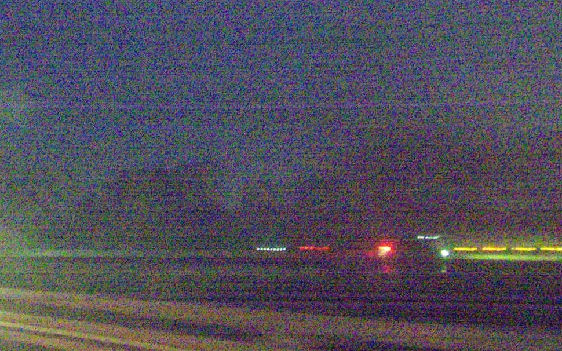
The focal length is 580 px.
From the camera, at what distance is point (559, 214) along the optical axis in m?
9.70

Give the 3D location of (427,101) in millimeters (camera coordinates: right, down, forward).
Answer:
(1942, -948, 8394)

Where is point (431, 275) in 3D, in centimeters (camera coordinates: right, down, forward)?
(219, 145, 895)

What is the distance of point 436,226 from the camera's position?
8.57 m

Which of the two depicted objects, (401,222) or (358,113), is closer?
(358,113)

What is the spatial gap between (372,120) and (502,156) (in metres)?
1.72

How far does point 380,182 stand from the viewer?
8030 millimetres

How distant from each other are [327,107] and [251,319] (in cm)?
570

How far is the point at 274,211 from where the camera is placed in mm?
9711

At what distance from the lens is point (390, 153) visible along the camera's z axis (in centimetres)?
795

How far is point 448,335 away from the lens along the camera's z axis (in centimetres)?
829

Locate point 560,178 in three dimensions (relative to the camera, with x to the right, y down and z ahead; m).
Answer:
(3.48, 0.06, 8.03)

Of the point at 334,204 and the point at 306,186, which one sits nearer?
the point at 334,204

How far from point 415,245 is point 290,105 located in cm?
257

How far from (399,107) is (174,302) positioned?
7.99m

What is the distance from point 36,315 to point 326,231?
588 centimetres

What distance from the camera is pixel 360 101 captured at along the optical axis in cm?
722

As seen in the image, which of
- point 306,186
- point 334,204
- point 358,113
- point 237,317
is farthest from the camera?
point 237,317

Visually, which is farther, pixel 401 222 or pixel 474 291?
pixel 401 222

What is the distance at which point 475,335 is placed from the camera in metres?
8.42

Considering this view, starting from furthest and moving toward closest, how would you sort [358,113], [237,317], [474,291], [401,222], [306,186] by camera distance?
1. [237,317]
2. [306,186]
3. [401,222]
4. [474,291]
5. [358,113]

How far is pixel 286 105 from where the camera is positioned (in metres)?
7.70

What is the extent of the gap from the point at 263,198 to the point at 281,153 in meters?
0.77
